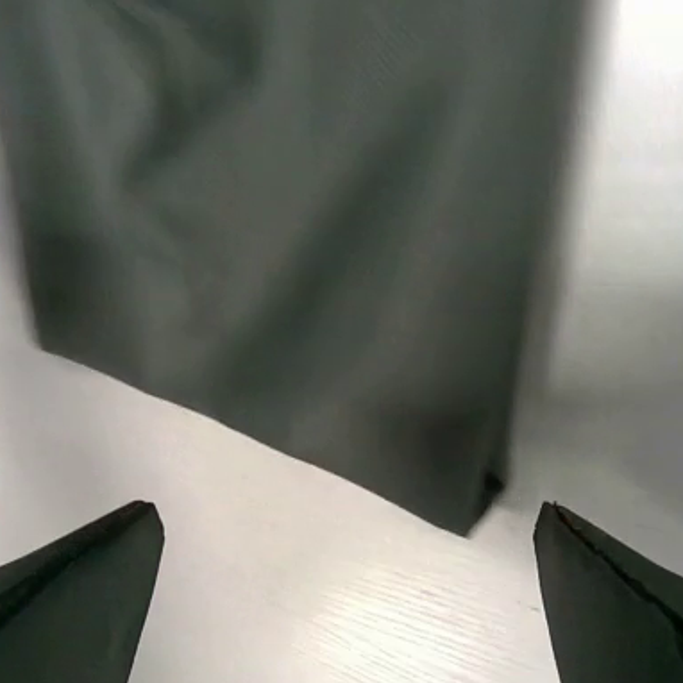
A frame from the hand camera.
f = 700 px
Counting only the direction the gripper points, the grey cloth at (283, 201) is ahead of the jaw tips by 10.3 centimetres.
The lateral correction needed for the grey cloth at (283, 201) is to the left.
